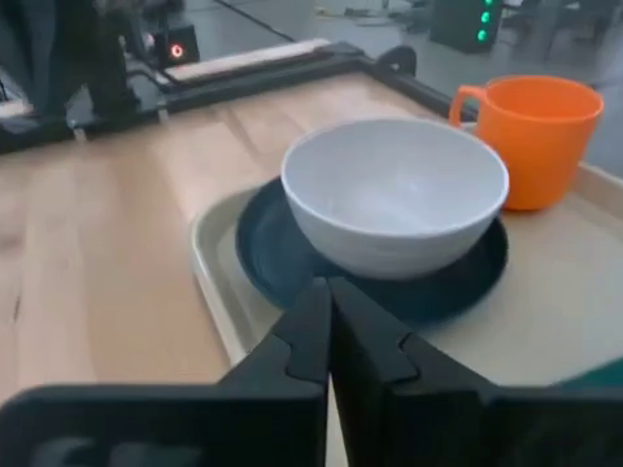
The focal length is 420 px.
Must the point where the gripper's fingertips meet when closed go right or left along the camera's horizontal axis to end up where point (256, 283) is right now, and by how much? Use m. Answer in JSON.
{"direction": "left", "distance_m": 0.042}

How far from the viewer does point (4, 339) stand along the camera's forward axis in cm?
28.8

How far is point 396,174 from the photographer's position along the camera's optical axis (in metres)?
0.34

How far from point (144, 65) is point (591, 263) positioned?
0.55m

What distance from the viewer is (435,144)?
0.33 meters

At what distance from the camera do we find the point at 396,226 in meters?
0.33

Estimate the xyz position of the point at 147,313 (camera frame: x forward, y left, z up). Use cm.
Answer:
(30.3, 12.1, -5.9)

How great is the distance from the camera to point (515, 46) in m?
3.30

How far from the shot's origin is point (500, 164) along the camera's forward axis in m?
0.28

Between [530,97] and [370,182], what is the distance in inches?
6.27

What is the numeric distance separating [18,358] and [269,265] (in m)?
0.18

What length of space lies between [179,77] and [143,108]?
0.11 metres

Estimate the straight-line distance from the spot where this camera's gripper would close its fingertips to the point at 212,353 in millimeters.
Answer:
191

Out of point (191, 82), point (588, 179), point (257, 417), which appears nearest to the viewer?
point (257, 417)

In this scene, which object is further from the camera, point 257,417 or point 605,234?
point 605,234

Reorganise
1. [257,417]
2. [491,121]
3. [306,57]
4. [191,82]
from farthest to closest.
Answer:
[306,57] → [191,82] → [491,121] → [257,417]

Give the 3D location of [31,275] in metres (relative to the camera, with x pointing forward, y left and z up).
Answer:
(0.336, 0.233, -0.035)

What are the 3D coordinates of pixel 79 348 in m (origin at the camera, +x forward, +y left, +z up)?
(0.281, 0.160, -0.079)

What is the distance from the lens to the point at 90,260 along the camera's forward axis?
34.8 cm

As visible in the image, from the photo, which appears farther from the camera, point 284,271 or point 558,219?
point 558,219

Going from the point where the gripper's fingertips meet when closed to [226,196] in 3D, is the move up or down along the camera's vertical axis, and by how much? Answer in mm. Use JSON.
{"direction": "up", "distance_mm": 51}

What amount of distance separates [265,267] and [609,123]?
265.6 cm

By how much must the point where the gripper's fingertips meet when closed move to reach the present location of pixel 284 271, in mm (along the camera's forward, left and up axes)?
(199, 25, -10)

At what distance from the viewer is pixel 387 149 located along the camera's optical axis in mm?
343

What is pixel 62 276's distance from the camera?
334mm

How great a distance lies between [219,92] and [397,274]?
428 millimetres

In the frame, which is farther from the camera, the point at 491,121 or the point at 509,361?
the point at 491,121
